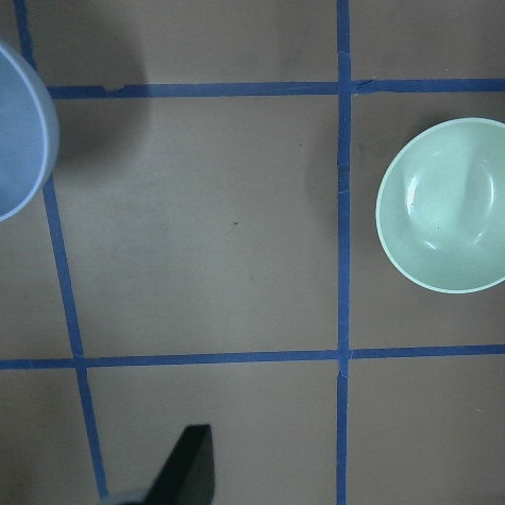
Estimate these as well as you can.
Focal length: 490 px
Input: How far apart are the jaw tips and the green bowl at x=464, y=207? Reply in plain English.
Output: 304 mm away.
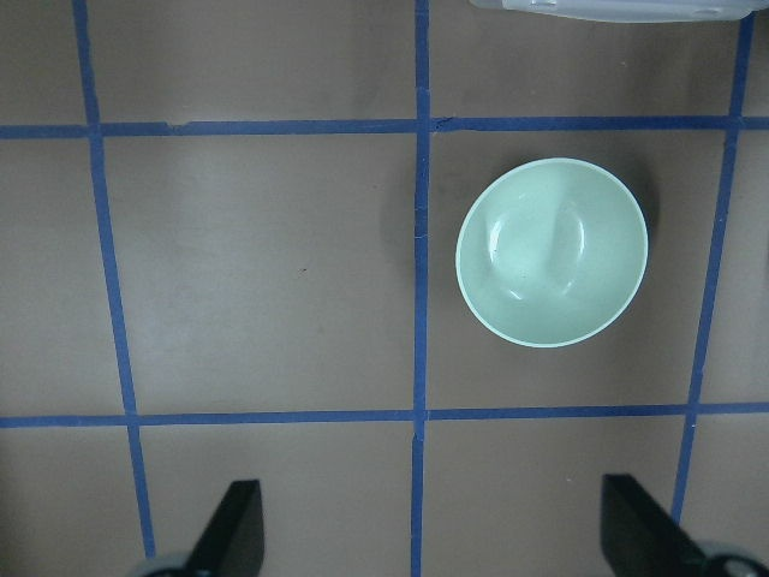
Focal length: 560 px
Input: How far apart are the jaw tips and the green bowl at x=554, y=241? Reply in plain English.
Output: 319 mm away.
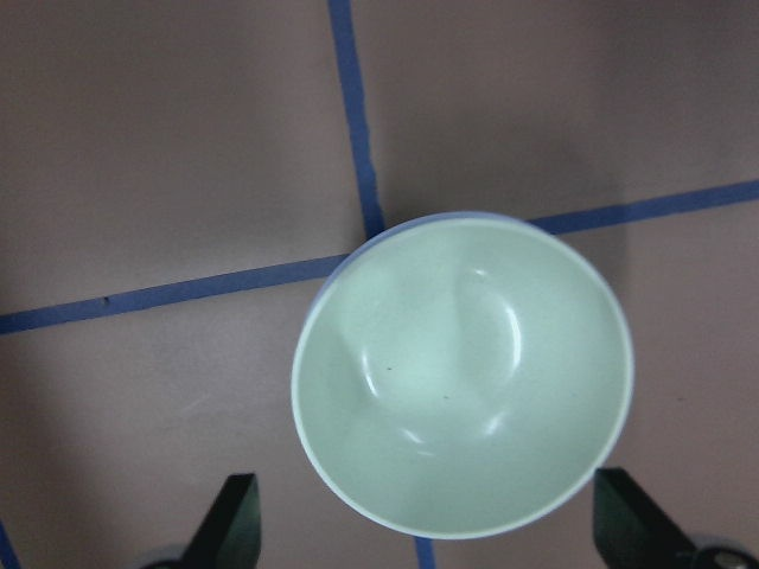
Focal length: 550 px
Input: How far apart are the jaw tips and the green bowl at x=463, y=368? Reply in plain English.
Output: 134 mm away.
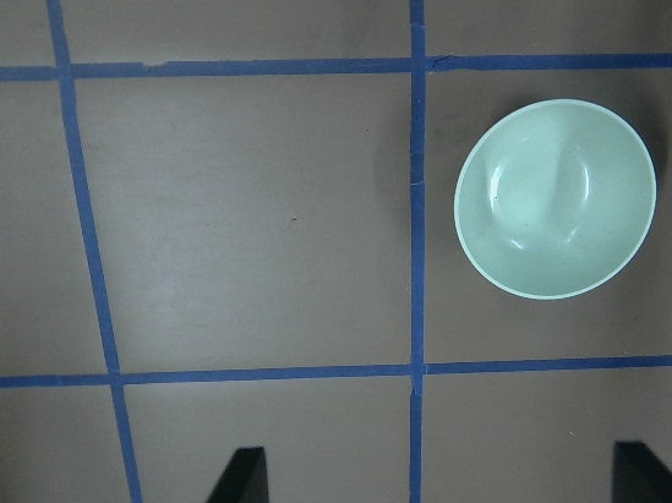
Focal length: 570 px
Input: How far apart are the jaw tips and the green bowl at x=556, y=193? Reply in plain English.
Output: 306 mm away.
